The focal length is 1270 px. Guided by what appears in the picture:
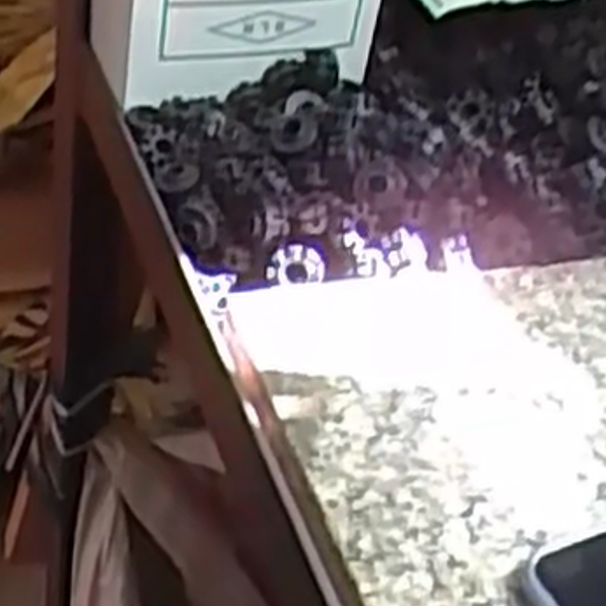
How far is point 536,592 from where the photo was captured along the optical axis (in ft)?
1.154

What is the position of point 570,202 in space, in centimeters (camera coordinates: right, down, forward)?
(10.5, -4.0, 51.2)

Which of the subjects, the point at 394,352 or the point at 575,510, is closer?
the point at 575,510

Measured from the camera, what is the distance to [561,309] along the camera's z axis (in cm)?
46.8

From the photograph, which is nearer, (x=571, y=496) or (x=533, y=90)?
(x=571, y=496)

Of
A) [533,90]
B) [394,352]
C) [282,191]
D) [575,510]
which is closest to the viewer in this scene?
[575,510]

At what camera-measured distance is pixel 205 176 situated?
0.505m

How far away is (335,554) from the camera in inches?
14.30

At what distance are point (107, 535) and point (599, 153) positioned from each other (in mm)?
443

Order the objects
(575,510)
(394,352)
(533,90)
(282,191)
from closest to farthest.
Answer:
1. (575,510)
2. (394,352)
3. (282,191)
4. (533,90)

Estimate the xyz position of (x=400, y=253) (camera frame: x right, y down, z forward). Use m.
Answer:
(0.035, -0.018, 0.467)

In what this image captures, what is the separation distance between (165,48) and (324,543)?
25.5 cm

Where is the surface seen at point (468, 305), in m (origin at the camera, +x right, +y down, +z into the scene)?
(0.059, 0.001, 0.463)

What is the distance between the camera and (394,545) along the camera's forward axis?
0.366 m

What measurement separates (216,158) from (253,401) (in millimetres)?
131

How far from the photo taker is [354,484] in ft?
1.261

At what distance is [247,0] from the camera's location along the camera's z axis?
53.6cm

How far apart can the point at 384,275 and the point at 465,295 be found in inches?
1.20

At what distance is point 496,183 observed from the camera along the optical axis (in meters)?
0.511

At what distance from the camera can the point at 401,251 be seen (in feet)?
1.536

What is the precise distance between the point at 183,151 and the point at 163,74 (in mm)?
47

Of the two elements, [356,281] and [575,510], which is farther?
[356,281]

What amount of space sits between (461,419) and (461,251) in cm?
8.5
